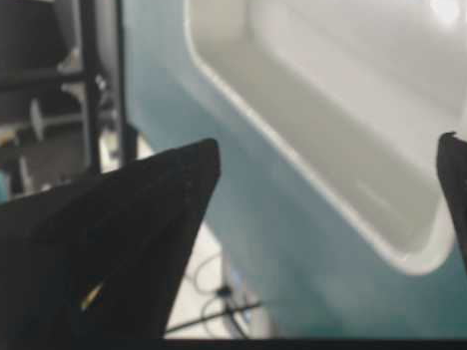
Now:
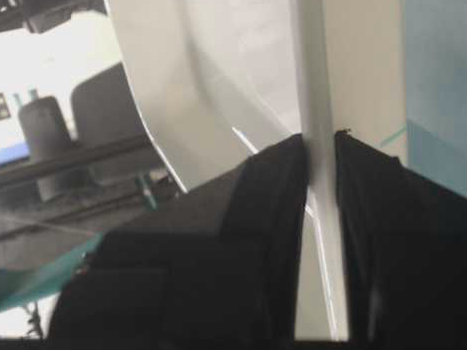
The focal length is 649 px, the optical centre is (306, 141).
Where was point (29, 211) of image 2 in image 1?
out of view
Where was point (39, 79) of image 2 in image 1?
out of view
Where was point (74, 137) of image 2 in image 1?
out of view
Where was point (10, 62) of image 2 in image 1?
out of view
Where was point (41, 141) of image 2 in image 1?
out of view
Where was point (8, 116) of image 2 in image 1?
out of view
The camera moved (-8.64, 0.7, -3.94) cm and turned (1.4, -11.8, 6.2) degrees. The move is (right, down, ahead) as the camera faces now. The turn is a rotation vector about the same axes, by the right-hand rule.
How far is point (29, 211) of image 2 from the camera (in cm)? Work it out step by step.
In image 1: out of view, so can't triangulate
Estimated depth ≈ 360.4 cm
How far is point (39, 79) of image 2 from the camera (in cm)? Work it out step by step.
In image 1: out of view, so can't triangulate
Estimated depth ≈ 386.8 cm
